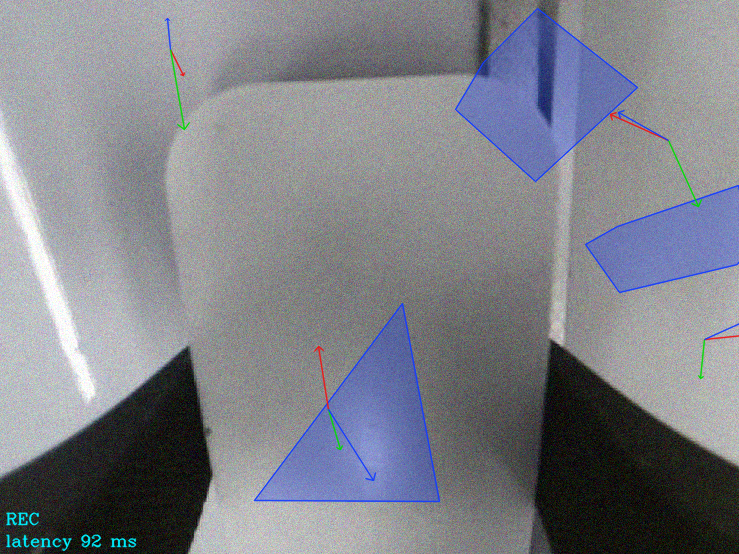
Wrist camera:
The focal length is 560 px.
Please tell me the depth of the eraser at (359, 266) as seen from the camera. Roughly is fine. It's 9 cm away.
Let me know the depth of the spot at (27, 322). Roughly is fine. 14 cm.
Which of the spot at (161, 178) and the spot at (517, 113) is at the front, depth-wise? Closer: the spot at (517, 113)
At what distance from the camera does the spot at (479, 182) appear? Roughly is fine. Approximately 9 cm.
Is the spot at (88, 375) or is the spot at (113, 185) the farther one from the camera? The spot at (88, 375) is deeper.
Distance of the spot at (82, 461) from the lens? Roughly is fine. It's 8 cm away.
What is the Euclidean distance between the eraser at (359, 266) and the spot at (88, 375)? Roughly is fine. They're about 10 cm apart.
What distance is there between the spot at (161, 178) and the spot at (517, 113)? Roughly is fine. Roughly 8 cm.
